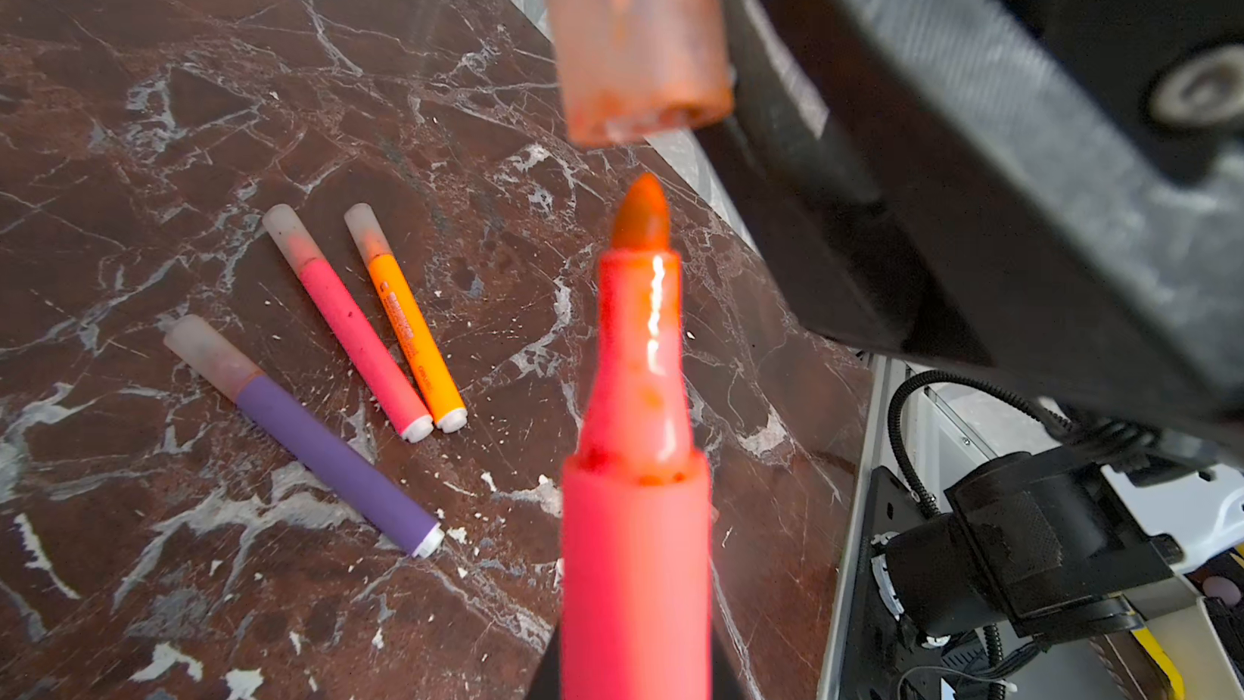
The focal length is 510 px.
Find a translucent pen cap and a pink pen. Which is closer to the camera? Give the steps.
Translucent pen cap: at (194, 340), depth ≈ 20.3 cm
Pink pen: at (370, 356), depth ≈ 24.1 cm
Depths: 20.3 < 24.1
Closer to the camera: translucent pen cap
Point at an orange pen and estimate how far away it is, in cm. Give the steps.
Position in the image: (421, 350)
Endpoints: (354, 205), (457, 429)
Apparent span = √((457 − 354)² + (429 − 205)²) = 247 px
Real span ≈ 13.4 cm
Distance from the camera = focal length × real span ÷ apparent span = 510 × 13.4 ÷ 247 = 27.7 cm
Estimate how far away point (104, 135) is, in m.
0.24
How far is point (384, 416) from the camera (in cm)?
24.0
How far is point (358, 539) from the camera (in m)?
0.21
